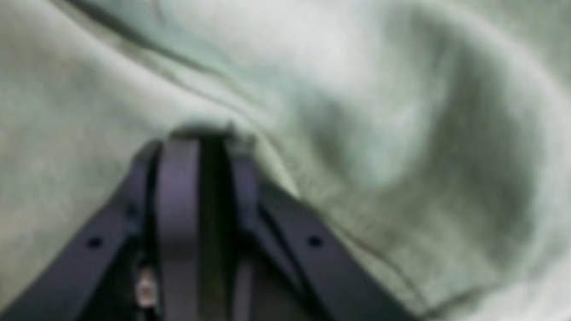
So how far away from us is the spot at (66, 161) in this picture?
0.108 m
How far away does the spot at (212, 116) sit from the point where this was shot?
0.109 m
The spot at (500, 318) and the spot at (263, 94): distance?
0.073 m
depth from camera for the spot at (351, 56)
0.114 m
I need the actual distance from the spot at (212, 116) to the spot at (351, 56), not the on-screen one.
0.035 m
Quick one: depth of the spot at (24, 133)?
0.107 m
